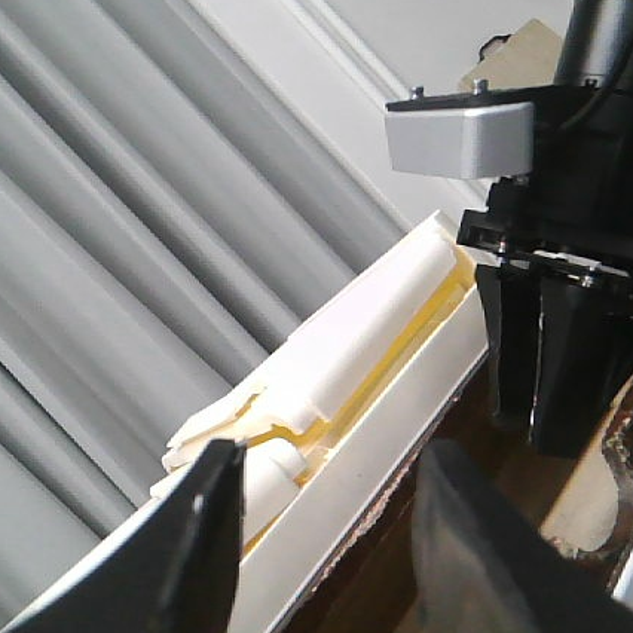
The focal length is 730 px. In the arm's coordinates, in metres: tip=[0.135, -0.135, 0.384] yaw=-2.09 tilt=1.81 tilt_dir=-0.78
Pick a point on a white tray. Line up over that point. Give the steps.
White tray: pixel (339, 395)
Spot straight below the gripper: (413, 580)
Error right in the picture ≈ -0.006 m
Error up in the picture ≈ 0.236 m
Picture right, in the arm's axes = (cos(yaw), sin(yaw)) = (cos(-2.09), sin(-2.09)) = (-0.496, -0.868)
Picture up, in the arm's axes = (-sin(yaw), cos(yaw)) = (0.868, -0.496)
Move = error right · picture right + error up · picture up = -0.006 · (-0.496, -0.868) + 0.236 · (0.868, -0.496) = (0.208, -0.112) m
Goal = tip + move = (0.135, -0.135) + (0.208, -0.112) = (0.343, -0.247) m
Length of the move = √(0.208² + (-0.112)²) = 0.236 m
Already lined up (within 0.02 m)? 0.236 ≥ 0.02, so no
